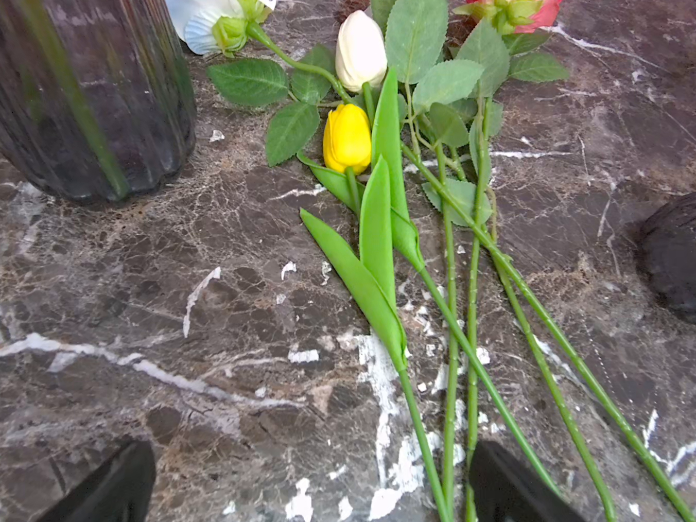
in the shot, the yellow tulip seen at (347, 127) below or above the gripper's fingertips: above
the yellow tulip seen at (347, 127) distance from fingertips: 194 mm
